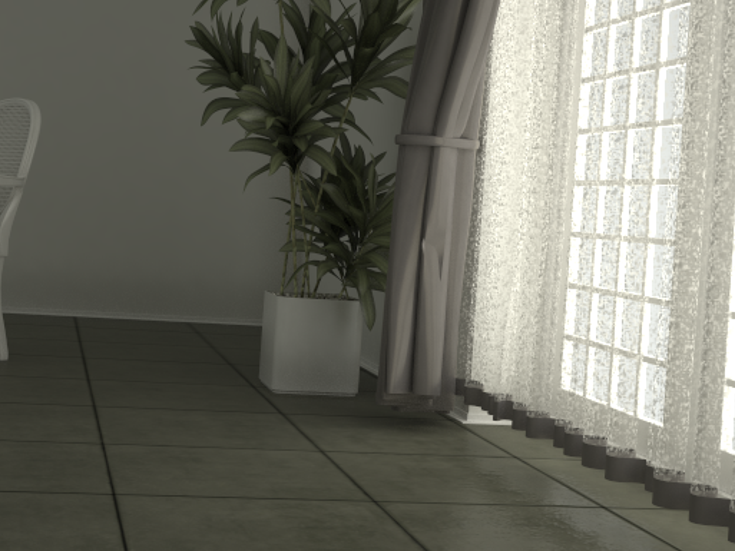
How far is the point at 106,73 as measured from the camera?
271 inches

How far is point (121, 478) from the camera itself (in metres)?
3.07

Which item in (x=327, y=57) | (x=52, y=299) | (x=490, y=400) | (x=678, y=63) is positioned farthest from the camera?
(x=52, y=299)

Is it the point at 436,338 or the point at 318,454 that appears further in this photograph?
the point at 436,338

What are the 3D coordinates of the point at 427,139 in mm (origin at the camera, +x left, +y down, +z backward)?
(-190, -434, -4031)

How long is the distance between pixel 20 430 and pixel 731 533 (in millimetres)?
1970

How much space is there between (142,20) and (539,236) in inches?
155

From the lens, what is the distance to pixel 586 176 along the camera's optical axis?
3.28 meters

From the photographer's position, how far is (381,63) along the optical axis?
14.8 ft

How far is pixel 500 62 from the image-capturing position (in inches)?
158

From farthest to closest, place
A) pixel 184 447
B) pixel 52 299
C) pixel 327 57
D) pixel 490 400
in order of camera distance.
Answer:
pixel 52 299 → pixel 327 57 → pixel 490 400 → pixel 184 447

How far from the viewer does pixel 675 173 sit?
114 inches

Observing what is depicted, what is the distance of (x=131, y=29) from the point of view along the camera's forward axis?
6899 millimetres

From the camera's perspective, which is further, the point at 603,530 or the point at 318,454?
the point at 318,454

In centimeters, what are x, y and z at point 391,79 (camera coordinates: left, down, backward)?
(-8, -69, -442)

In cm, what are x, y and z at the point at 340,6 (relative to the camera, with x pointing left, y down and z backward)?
(14, -141, -658)

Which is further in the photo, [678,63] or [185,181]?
[185,181]

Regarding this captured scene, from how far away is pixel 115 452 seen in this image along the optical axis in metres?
3.36

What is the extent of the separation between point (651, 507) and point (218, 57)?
2.37m

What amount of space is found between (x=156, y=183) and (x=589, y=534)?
179 inches

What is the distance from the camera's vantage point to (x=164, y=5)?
6935mm

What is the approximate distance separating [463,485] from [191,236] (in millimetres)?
4011

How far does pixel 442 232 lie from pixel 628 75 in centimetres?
111
